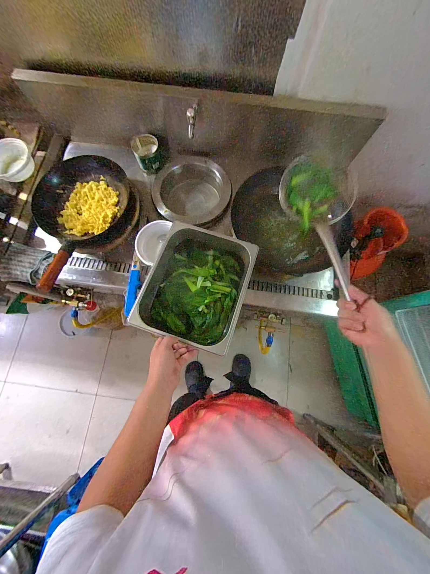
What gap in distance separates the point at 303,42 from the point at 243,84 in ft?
0.63

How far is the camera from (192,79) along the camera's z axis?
711mm

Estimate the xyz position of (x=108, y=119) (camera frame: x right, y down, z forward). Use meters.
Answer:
(-0.434, -0.679, 0.868)

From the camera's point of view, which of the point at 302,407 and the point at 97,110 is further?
the point at 302,407

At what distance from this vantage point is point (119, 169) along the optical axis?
30.40 inches

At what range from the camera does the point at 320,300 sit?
735 millimetres

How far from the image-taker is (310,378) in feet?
4.80

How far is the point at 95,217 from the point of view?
813 millimetres

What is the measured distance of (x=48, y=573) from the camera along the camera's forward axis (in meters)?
0.23

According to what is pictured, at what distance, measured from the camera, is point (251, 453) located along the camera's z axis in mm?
314

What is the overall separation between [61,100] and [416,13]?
1098 mm

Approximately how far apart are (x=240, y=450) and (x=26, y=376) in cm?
170.9

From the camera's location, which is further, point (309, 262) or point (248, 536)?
point (309, 262)

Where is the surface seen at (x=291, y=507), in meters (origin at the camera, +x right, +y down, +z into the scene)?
(0.084, 0.242, 0.235)

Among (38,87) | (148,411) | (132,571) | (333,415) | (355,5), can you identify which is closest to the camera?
(132,571)

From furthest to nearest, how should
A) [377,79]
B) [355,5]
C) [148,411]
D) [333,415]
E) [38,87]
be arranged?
[333,415]
[38,87]
[377,79]
[355,5]
[148,411]

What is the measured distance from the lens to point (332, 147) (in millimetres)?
791

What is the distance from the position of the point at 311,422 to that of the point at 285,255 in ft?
3.56

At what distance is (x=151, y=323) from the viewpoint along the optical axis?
59.0 cm

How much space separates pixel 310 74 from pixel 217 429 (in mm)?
973

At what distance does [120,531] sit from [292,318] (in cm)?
146.0

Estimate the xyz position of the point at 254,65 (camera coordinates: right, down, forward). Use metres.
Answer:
(0.123, -0.685, 0.662)

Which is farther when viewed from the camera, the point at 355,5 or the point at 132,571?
the point at 355,5
